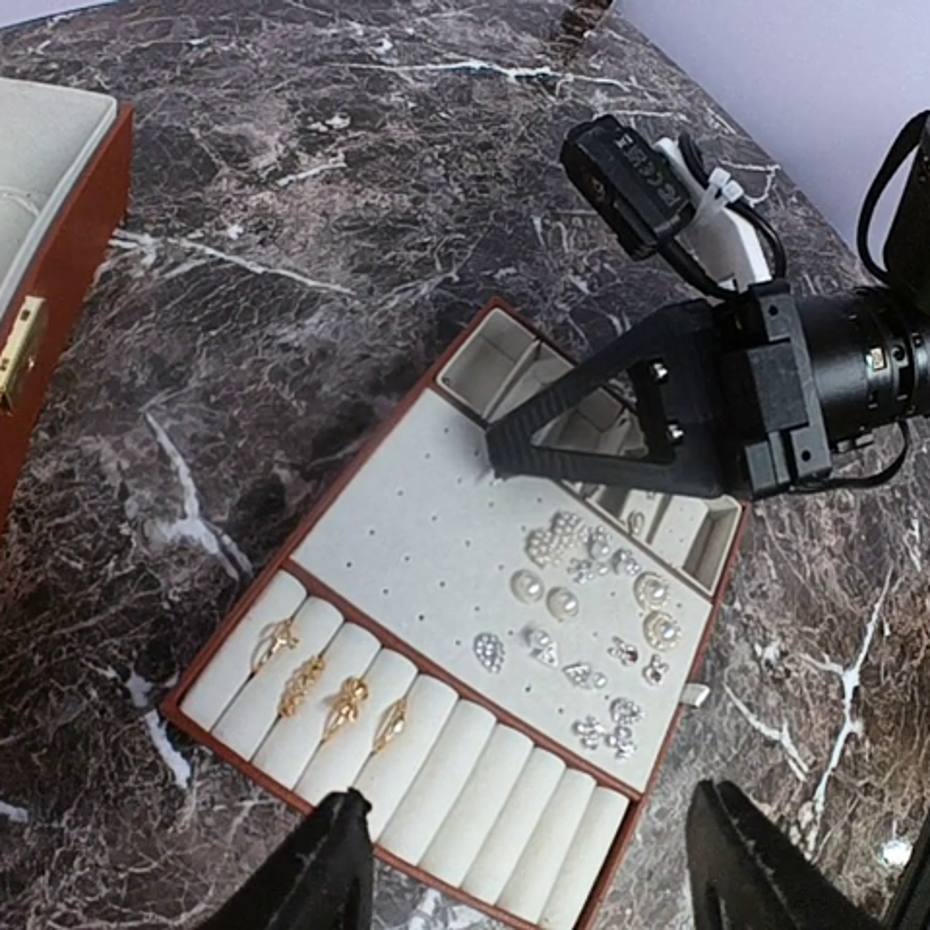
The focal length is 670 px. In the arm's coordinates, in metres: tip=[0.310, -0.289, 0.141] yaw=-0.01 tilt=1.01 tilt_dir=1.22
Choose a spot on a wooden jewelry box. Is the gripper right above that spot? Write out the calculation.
Wooden jewelry box: at (465, 648)
Where the gripper would land: (346, 807)
Error right in the image ≈ 0.031 m
Error up in the image ≈ 0.055 m
Image right, in the arm's axes = (cos(yaw), sin(yaw)) = (cos(-0.01), sin(-0.01)) = (1.000, -0.010)
Image up, in the arm's axes = (-sin(yaw), cos(yaw)) = (0.010, 1.000)
Move = error right * image right + error up * image up = 0.031 * (1.000, -0.010) + 0.055 * (0.010, 1.000) = (0.032, 0.055) m
New position = tip + move = (0.310, -0.289) + (0.032, 0.055) = (0.342, -0.234) m
Distance to move = sqrt(0.032^2 + 0.055^2) = 0.064 m
Lined up (within 0.02 m)? 0.064 >= 0.02, so no
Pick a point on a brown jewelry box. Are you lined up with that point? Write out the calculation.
Brown jewelry box: at (281, 562)
Where the gripper would land: (346, 807)
Error right in the image ≈ -0.031 m
Error up in the image ≈ 0.074 m
Image right, in the arm's axes = (cos(yaw), sin(yaw)) = (cos(-0.01), sin(-0.01)) = (1.000, -0.010)
Image up, in the arm's axes = (-sin(yaw), cos(yaw)) = (0.010, 1.000)
Move = error right * image right + error up * image up = -0.031 * (1.000, -0.010) + 0.074 * (0.010, 1.000) = (-0.030, 0.074) m
New position = tip + move = (0.310, -0.289) + (-0.030, 0.074) = (0.280, -0.215) m
Distance to move = sqrt((-0.030)^2 + 0.074^2) = 0.080 m
Lined up (within 0.02 m)? 0.080 >= 0.02, so no
